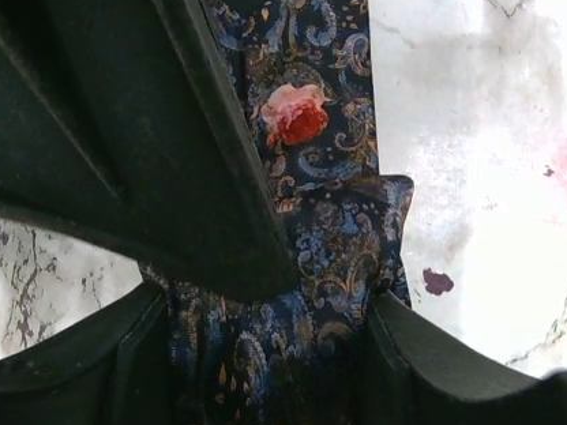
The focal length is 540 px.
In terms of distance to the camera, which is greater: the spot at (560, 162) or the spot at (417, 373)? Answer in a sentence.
Of the spot at (560, 162) and the spot at (417, 373), the more distant from the viewpoint is the spot at (560, 162).
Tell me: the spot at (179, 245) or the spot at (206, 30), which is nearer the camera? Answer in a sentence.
Between the spot at (179, 245) and the spot at (206, 30), the lens is nearest to the spot at (206, 30).
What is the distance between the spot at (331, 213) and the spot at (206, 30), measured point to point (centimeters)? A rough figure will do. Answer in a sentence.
The spot at (331, 213) and the spot at (206, 30) sit about 6 centimetres from each other.
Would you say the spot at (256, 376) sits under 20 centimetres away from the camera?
yes
